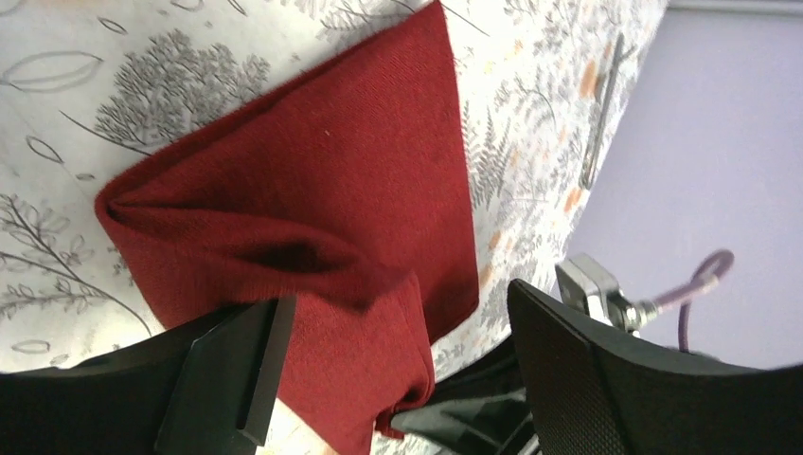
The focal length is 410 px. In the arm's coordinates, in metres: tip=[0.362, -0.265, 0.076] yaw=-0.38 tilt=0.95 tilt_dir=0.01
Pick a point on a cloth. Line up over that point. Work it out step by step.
Cloth: at (305, 201)
Going straight down, the gripper lands at: (288, 228)
Offset right in the picture ≈ 0.003 m
Offset up in the picture ≈ 0.016 m
Picture right, in the arm's axes = (cos(yaw), sin(yaw)) = (cos(-0.38), sin(-0.38)) = (0.929, -0.371)
Picture up, in the arm's axes = (-sin(yaw), cos(yaw)) = (0.371, 0.929)
Move = offset right * picture right + offset up * picture up = 0.003 * (0.929, -0.371) + 0.016 * (0.371, 0.929) = (0.009, 0.014) m
Target = tip + move = (0.362, -0.265) + (0.009, 0.014) = (0.371, -0.251) m
Length of the move = sqrt(0.009^2 + 0.014^2) = 0.017 m
Lined up before the move (within 0.02 m)? 0.017 < 0.02, so yes
